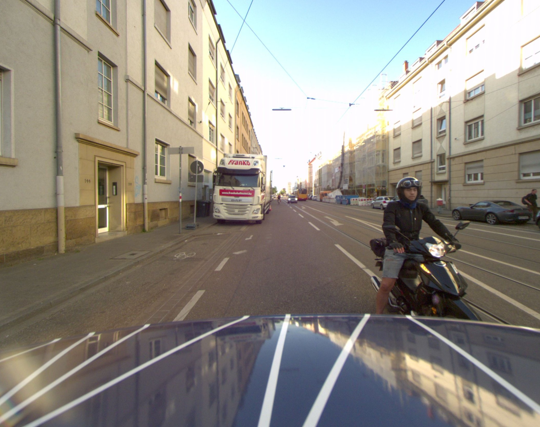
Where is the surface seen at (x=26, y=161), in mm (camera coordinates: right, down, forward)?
(-5054, -1100, 5286)

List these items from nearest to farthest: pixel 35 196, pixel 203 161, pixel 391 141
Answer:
pixel 35 196, pixel 203 161, pixel 391 141

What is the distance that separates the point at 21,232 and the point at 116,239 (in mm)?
2879

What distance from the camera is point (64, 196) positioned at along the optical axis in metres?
6.20

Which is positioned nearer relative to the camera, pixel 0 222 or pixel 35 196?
pixel 0 222

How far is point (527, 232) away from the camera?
956cm

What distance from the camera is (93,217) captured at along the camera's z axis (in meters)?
7.13

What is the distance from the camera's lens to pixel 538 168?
12.1 meters

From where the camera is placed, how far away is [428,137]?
69.7 feet

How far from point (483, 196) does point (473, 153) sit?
3.32 meters

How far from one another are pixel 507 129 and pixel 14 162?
22438 mm

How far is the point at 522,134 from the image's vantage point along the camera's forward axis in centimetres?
1261

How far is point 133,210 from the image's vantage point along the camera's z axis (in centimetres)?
898

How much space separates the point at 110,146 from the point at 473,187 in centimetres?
2217

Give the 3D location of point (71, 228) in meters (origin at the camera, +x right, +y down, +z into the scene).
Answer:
(-4.98, 0.35, 6.43)

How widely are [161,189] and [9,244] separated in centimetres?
621

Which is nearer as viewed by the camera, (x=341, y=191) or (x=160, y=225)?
(x=160, y=225)

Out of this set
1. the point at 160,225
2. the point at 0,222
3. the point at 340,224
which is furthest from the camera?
the point at 340,224

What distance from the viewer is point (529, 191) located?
12.5m

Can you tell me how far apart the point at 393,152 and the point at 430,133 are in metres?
7.22

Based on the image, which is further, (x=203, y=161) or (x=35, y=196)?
(x=203, y=161)

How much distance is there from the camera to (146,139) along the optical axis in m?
9.60

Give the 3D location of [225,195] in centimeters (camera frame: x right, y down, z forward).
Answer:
(-210, -91, 1160)
